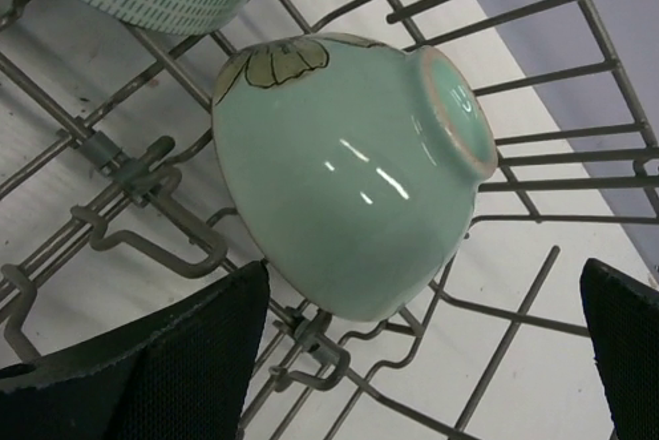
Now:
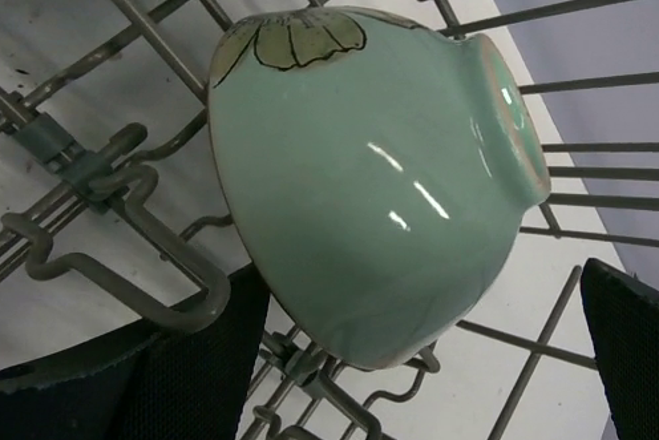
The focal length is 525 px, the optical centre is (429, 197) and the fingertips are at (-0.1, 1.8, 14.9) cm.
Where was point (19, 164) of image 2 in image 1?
[84, 172]
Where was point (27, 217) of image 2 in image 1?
[88, 208]
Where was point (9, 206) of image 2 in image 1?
[77, 203]
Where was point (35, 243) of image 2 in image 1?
[95, 227]
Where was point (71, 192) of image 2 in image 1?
[119, 189]
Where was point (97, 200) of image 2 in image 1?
[138, 195]
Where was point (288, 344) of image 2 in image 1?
[298, 316]
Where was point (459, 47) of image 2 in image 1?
[405, 59]
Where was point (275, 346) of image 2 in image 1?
[287, 317]
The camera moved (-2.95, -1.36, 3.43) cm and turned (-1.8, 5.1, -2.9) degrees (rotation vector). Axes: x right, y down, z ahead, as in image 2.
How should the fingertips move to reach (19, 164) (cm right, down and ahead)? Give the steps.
In image 1: (84, 172)
Lens distortion: small
Without the rotation = (84, 172) rotated by (1.8, -5.1, 2.9) degrees = (14, 133)
Parallax in y = 133 − 164 = -31 px
Pixels from centre = 133 − 197 = -64 px
Depth = (focal length × move down − pixels from centre × move ahead) / parallax = (525 × (-1.36) − (-64) × 3.43) / (-31) = (-714 − (-219.52)) / (-31) = -494.48 / (-31) = 16.0 cm
Right of the camera ≈ -12.7 cm
Down from the camera ≈ -1.0 cm
From the fingertips = (right, down, depth) − fingertips = (-12.7, -1.0, 16.0) − (-0.1, 1.8, 14.9) = (-12.6, -2.8, 1.1) cm
Between the fingers? no
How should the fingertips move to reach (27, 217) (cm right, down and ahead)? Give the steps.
In image 1: (88, 208)
Lens distortion: small
Without the rotation = (88, 208) rotated by (1.8, -5.1, 2.9) degrees = (17, 172)
Parallax in y = 172 − 217 = -45 px
Pixels from centre = 172 − 197 = -25 px
Depth = (focal length × move down − pixels from centre × move ahead) / parallax = (525 × (-1.36) − (-25) × 3.43) / (-45) = (-714 − (-85.75)) / (-45) = -628.25 / (-45) = 14.0 cm
Right of the camera ≈ -10.9 cm
Down from the camera ≈ 0.6 cm
From the fingertips = (right, down, depth) − fingertips = (-10.9, 0.6, 14.0) − (-0.1, 1.8, 14.9) = (-10.8, -1.2, -0.9) cm
Between the fingers? no
